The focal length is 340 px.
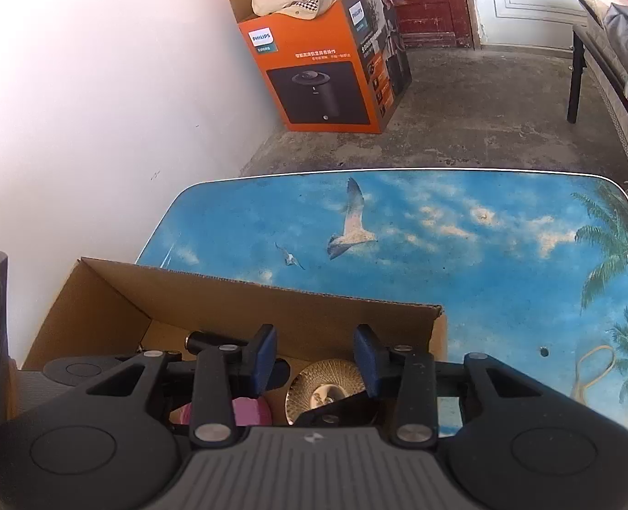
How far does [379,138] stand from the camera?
3.937ft

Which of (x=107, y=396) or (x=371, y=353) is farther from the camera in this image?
(x=371, y=353)

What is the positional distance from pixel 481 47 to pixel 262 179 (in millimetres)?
1652

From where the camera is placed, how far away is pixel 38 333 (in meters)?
0.230

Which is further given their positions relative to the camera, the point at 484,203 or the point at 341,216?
the point at 341,216

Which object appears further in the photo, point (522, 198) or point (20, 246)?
point (20, 246)

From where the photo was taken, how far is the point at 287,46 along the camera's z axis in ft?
3.390

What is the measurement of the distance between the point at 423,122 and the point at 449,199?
0.996 m

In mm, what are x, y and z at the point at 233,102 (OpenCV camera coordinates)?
(-310, -587, 1203)

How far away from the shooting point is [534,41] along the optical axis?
1.205 meters

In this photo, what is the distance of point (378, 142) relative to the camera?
118.6cm

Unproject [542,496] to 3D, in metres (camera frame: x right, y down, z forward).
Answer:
(0.036, 0.038, 0.035)

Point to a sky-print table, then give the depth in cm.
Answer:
(447,229), 30.1 cm

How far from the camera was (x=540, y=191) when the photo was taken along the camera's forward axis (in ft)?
0.939

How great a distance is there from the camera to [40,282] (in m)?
0.678

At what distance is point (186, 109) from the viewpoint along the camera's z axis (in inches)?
40.33

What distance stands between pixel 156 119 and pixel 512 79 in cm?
142.6

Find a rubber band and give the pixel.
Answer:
(593, 371)

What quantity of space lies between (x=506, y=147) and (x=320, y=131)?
28.85 inches

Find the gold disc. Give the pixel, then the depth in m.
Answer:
(324, 383), 0.206 m
